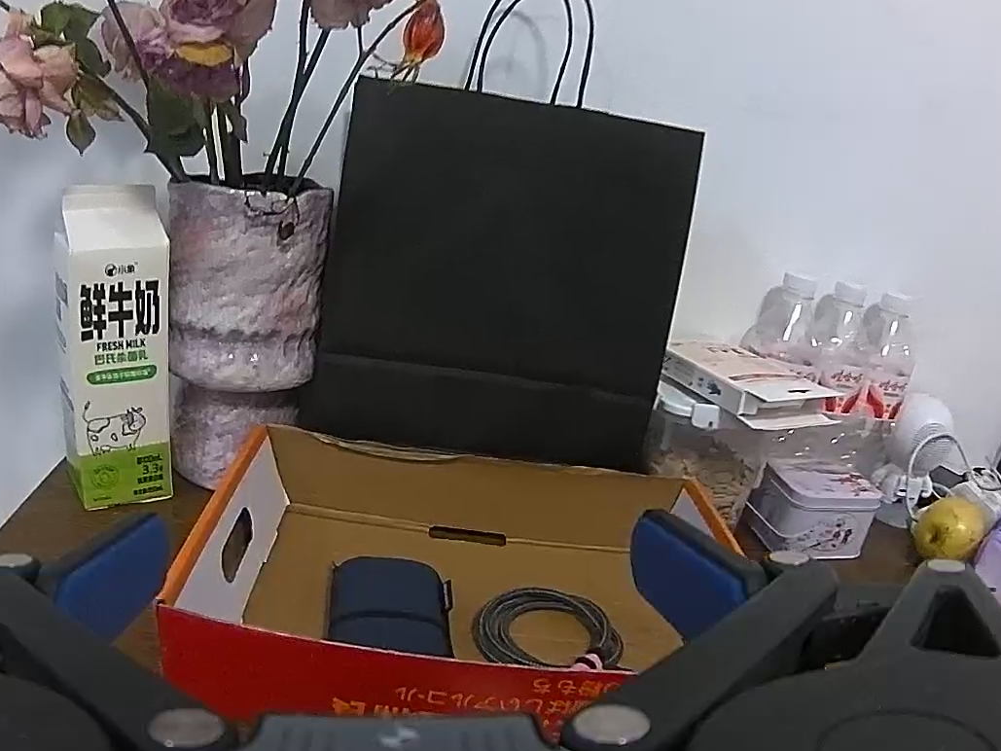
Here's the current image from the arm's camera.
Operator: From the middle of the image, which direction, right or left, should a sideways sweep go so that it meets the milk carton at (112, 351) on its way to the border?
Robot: left
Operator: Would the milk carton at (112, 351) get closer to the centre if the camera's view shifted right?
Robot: no
